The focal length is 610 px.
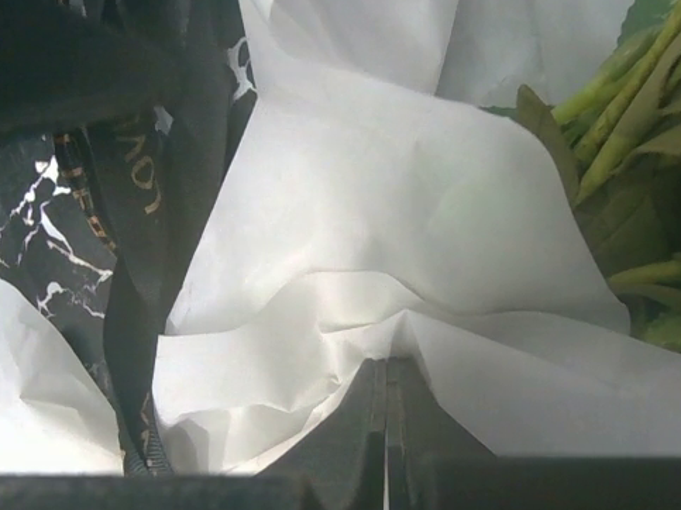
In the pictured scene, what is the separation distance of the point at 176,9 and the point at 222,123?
0.036 meters

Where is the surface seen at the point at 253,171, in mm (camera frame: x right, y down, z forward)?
(-19, -19, 141)

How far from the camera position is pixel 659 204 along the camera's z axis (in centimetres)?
10.6

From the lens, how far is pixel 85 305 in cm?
23.0

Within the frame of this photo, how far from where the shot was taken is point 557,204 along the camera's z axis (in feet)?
0.356

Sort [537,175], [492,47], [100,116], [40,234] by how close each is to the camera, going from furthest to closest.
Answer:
[40,234] > [100,116] > [492,47] > [537,175]

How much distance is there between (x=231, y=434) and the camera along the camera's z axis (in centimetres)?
15.2

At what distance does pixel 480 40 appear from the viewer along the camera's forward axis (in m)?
0.134

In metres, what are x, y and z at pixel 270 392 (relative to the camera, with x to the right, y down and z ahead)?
(-0.016, 0.033, 0.146)

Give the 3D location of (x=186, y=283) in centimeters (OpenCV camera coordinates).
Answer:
(-3.7, 0.7, 15.4)

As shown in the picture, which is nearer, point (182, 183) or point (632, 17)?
point (632, 17)

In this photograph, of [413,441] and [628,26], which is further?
[628,26]

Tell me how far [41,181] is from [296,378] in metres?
0.143

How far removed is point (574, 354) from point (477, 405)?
0.021 m

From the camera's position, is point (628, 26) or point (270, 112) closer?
point (628, 26)

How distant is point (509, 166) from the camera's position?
11.0cm

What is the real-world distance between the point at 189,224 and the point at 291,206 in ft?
0.199

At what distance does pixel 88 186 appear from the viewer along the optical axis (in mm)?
193

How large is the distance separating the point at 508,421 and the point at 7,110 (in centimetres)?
12.6

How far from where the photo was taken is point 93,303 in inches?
8.92

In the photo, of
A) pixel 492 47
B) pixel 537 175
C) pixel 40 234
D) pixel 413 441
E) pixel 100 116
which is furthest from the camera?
pixel 40 234

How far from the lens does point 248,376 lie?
0.146 m

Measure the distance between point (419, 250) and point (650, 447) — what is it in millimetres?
57
